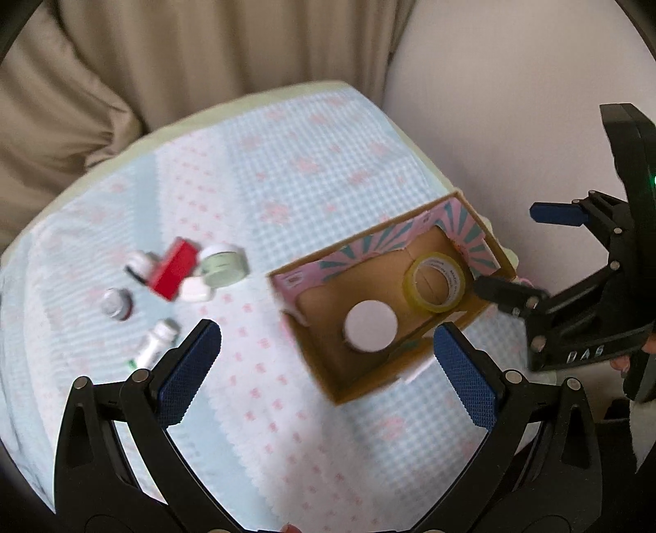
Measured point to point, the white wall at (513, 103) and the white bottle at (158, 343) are 0.859 m apart.
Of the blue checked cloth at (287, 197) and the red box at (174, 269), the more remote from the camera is the blue checked cloth.
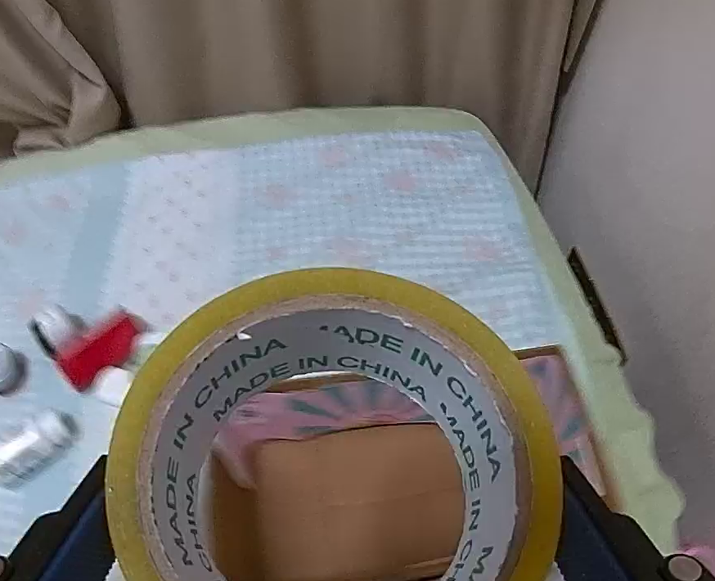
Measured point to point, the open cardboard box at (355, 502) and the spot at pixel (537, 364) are 0.211 m apart.
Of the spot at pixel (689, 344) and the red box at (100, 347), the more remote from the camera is the spot at pixel (689, 344).
